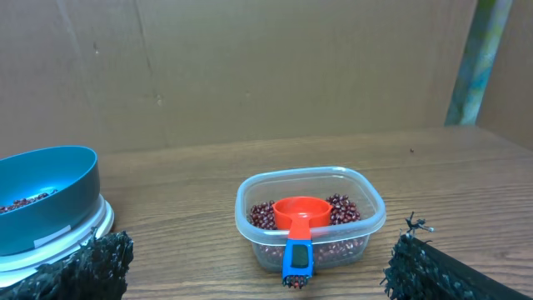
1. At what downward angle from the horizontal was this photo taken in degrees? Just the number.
26
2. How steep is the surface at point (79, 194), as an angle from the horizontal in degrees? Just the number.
75
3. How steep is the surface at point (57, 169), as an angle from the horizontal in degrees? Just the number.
79
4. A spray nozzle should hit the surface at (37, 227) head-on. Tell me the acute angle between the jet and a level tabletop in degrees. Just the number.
17
